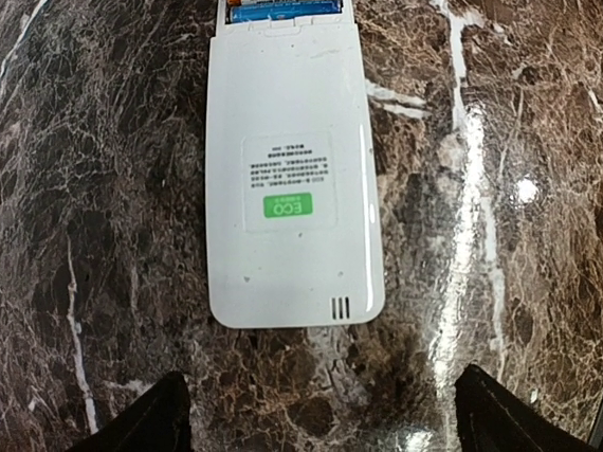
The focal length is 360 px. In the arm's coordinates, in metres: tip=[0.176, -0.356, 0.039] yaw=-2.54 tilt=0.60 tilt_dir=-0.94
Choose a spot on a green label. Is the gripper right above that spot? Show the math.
Green label: at (286, 205)
Going straight down, the gripper lands at: (325, 366)
Offset right in the picture ≈ -0.011 m
Offset up in the picture ≈ 0.054 m
Picture right, in the arm's axes = (cos(yaw), sin(yaw)) = (cos(-2.54), sin(-2.54)) = (-0.824, -0.566)
Picture up, in the arm's axes = (-sin(yaw), cos(yaw)) = (0.566, -0.824)
Move = offset right · picture right + offset up · picture up = -0.011 · (-0.824, -0.566) + 0.054 · (0.566, -0.824) = (0.040, -0.038) m
Goal = tip + move = (0.176, -0.356) + (0.040, -0.038) = (0.216, -0.394) m
Distance to move = √(0.040² + (-0.038)²) = 0.055 m
Lined up (within 0.02 m)? 0.055 ≥ 0.02, so no
